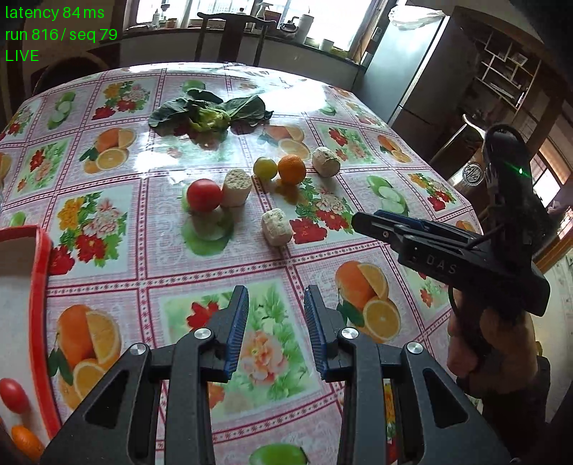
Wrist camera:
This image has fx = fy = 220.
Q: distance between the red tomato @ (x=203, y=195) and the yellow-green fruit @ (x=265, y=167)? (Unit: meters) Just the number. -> 0.083
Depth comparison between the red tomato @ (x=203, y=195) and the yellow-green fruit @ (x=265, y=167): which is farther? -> yellow-green fruit
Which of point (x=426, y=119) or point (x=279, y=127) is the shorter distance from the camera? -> point (x=279, y=127)
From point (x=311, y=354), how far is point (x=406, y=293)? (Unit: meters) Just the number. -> 0.136
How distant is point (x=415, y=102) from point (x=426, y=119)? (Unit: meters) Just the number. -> 0.176
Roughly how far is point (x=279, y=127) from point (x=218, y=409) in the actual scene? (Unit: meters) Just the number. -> 0.353
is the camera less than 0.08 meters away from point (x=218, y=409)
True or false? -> false
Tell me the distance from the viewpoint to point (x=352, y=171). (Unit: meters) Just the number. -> 0.309
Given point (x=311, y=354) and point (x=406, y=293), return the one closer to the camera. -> point (x=311, y=354)
